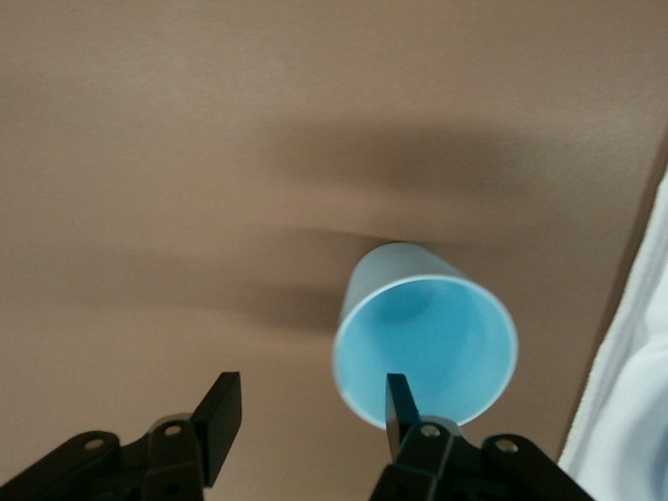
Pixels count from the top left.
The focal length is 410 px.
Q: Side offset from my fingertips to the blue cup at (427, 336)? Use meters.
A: Should be 0.063 meters right.
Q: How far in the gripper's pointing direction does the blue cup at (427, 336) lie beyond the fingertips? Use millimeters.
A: 73 millimeters ahead.
